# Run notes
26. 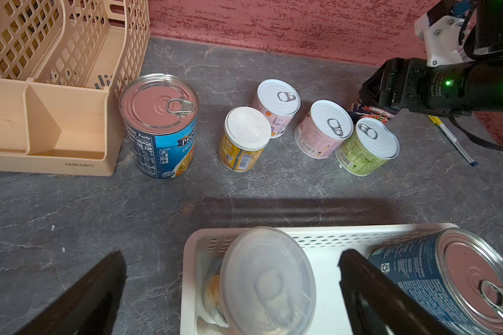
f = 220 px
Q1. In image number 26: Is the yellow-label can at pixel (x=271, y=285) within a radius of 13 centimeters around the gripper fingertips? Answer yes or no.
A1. Yes

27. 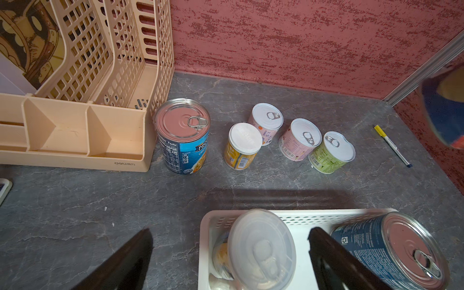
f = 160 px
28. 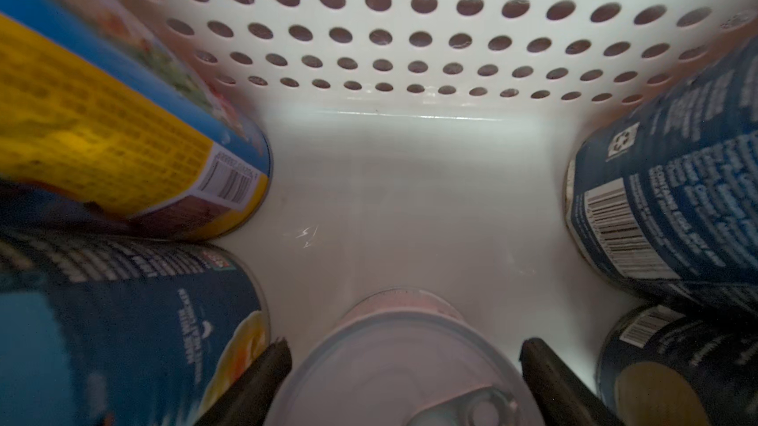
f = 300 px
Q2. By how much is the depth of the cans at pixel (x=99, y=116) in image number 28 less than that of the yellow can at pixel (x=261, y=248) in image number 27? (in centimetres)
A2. 8.6 centimeters

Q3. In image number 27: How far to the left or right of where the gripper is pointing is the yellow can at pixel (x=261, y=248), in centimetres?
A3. Right: 2.8 centimeters

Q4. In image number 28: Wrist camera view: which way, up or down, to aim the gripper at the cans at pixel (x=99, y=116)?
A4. Up

